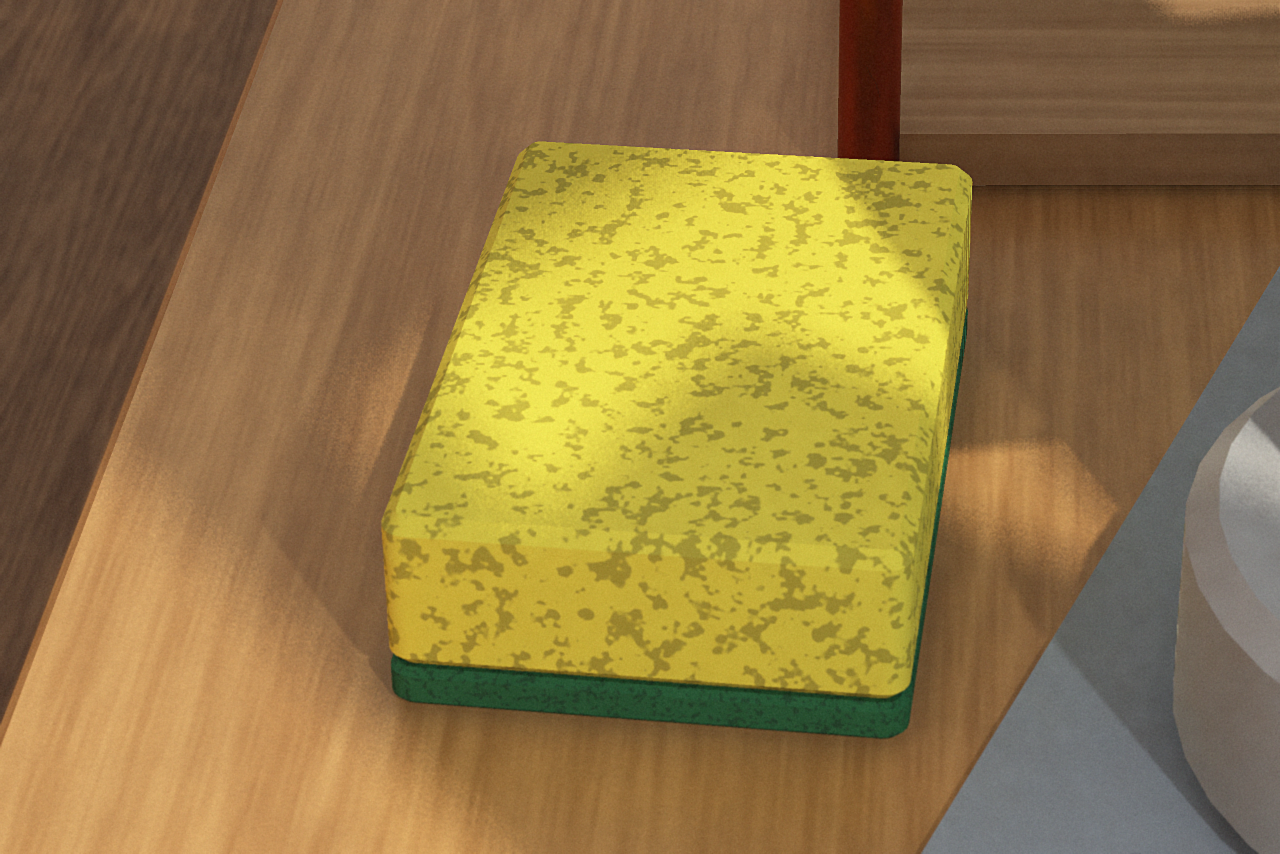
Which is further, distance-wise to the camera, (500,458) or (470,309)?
(470,309)

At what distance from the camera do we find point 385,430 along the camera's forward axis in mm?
558

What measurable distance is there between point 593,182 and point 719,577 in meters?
0.100

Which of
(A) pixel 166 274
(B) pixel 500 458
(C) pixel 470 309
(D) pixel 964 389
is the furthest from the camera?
(A) pixel 166 274

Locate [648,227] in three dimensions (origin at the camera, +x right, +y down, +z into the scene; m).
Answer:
(0.001, -0.030, 0.549)

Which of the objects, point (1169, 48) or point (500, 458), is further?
point (1169, 48)

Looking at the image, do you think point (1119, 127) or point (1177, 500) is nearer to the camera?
point (1177, 500)

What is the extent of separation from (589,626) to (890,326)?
0.068 metres

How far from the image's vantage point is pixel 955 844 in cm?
47.2

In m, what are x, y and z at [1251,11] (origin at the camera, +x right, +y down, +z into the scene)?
(0.107, -0.073, 0.648)

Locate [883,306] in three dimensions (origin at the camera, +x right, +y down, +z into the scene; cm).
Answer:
(3.5, -1.7, 52.8)

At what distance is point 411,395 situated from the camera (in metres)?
0.567

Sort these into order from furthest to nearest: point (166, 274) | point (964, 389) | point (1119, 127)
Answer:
1. point (166, 274)
2. point (1119, 127)
3. point (964, 389)

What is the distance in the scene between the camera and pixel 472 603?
0.489m

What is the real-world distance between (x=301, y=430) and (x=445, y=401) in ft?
0.183

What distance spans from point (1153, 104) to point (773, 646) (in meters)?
0.172

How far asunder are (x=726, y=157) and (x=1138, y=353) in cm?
7.1

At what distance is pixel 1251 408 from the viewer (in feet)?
1.631

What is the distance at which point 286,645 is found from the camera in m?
0.512

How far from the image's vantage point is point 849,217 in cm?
55.0

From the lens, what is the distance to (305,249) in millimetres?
605

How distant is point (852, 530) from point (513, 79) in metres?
0.196

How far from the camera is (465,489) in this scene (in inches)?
19.31
